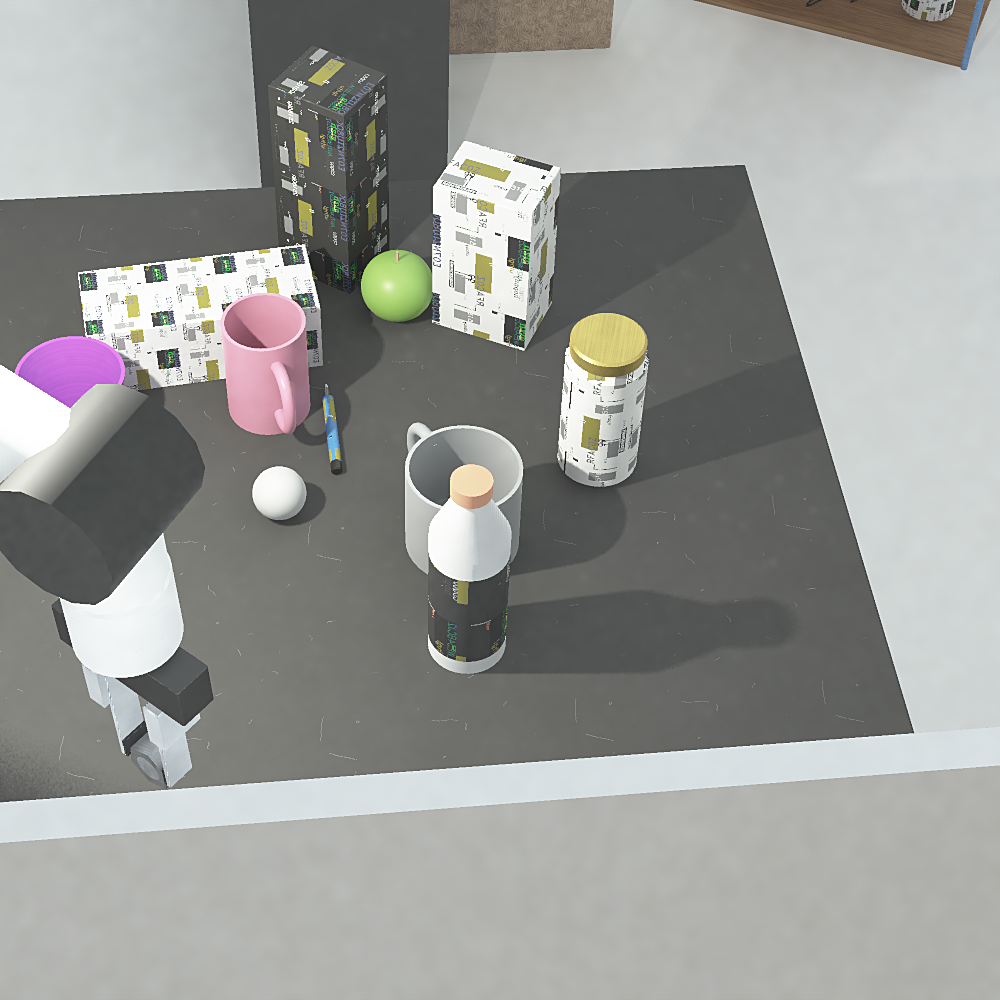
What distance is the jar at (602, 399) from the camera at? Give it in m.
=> 1.56 m
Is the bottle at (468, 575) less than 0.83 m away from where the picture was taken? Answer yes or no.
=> No
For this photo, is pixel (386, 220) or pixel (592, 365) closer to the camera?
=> Pixel (592, 365)
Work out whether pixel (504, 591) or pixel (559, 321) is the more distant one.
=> Pixel (559, 321)
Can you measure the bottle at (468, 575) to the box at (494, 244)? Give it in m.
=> 0.36 m
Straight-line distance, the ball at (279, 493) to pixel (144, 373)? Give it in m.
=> 0.19 m
